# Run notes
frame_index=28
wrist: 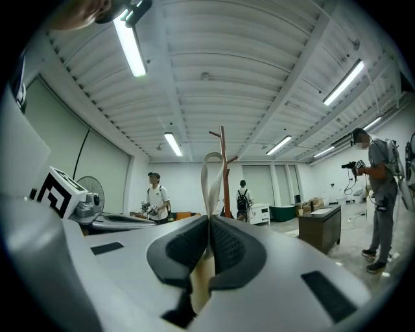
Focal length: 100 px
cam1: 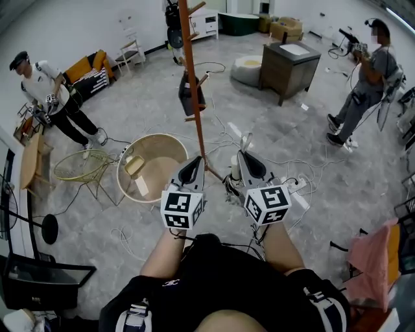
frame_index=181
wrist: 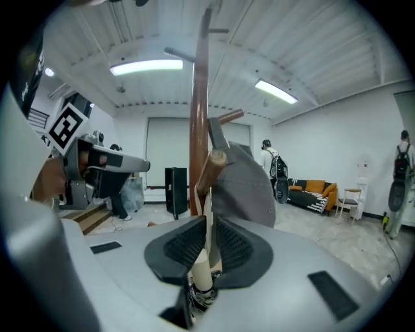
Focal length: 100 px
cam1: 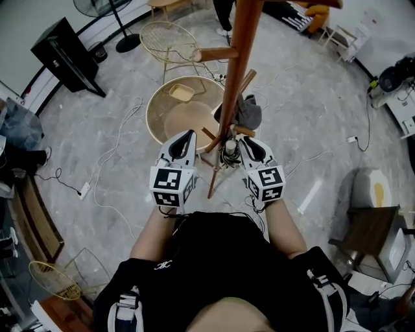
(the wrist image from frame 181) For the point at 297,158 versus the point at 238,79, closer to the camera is the point at 238,79.
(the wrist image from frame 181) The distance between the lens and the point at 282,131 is 3.49 meters.
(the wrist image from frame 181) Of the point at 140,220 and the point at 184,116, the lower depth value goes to the point at 140,220.
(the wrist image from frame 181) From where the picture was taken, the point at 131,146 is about 2.83 meters away.
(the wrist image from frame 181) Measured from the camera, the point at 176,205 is 2.21 meters away.
